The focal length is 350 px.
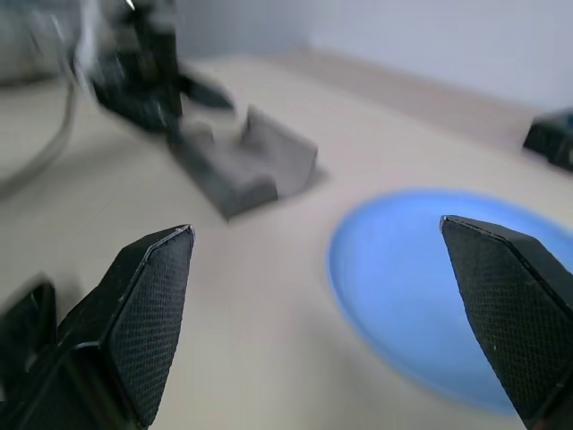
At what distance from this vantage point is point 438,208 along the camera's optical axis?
0.31 meters

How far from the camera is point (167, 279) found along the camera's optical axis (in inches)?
3.13

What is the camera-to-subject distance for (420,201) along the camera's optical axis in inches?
12.59

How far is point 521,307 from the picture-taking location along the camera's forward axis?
0.222 ft

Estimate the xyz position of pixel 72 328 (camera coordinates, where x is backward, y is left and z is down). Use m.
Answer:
(-0.058, 0.035, 0.019)

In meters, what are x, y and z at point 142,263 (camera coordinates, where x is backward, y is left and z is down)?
(-0.071, 0.028, 0.010)

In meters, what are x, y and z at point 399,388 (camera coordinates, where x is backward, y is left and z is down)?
(-0.188, -0.063, 0.094)

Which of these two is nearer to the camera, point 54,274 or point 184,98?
point 54,274

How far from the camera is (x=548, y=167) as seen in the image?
40.0 centimetres

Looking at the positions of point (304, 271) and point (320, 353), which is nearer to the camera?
point (320, 353)

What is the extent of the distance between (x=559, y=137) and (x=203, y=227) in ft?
1.32

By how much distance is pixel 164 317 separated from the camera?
0.247 feet

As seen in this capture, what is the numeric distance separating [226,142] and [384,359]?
1.066 ft

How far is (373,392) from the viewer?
18.8 centimetres

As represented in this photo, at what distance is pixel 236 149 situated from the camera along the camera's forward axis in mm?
431

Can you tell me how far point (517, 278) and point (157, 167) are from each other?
388 millimetres

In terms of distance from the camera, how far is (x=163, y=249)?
3.13 inches

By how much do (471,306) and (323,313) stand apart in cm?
15.7

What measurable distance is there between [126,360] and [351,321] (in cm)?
18.3

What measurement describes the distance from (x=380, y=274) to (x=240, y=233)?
12.2 cm

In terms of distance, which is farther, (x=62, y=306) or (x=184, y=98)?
(x=184, y=98)

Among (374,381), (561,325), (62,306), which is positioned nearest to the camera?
(561,325)

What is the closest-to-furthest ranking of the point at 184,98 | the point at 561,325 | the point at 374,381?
the point at 561,325
the point at 374,381
the point at 184,98
